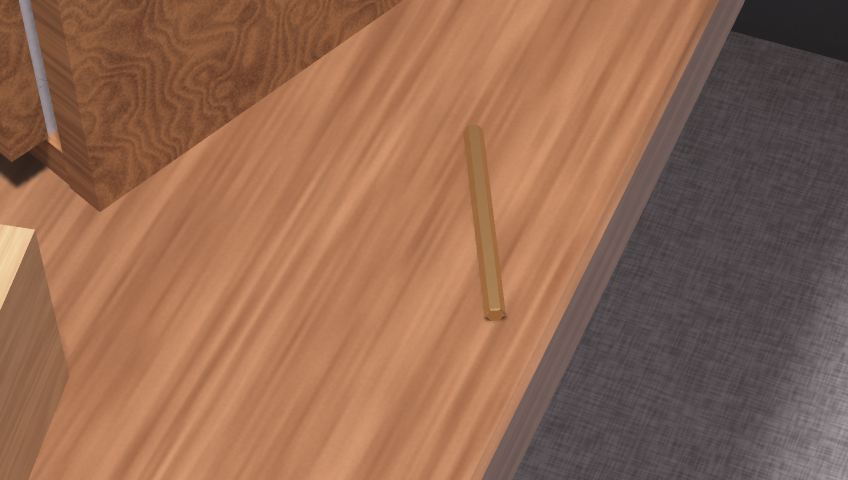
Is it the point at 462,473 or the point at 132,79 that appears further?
the point at 132,79

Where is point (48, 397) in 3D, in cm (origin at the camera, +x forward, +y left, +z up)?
(54.9, 8.9, -3.7)

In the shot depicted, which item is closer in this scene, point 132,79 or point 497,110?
point 132,79

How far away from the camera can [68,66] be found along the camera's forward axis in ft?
1.83

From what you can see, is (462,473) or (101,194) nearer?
(462,473)

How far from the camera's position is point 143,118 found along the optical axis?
58.9cm

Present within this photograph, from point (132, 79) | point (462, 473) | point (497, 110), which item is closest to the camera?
point (462, 473)

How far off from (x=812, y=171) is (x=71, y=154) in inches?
39.85

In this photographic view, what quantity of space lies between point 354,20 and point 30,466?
0.532ft

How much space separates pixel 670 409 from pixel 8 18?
0.91 meters

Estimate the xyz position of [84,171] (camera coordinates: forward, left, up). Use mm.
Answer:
(589, 86, 17)

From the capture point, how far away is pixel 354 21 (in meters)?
0.63

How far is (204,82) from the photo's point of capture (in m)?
0.60

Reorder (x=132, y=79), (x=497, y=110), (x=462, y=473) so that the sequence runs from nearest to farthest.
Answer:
(x=462, y=473) < (x=132, y=79) < (x=497, y=110)

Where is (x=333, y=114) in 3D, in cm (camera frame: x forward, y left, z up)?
(61.7, 2.4, 3.3)

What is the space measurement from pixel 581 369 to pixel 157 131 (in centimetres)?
86.4

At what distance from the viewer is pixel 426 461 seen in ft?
1.78

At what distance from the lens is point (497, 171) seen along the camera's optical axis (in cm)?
60.2

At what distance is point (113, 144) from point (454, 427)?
0.379ft

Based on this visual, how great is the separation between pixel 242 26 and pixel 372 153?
0.156 feet

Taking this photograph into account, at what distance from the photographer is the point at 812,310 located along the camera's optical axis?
1.46m

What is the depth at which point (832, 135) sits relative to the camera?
1560 millimetres

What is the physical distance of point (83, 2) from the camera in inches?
21.56
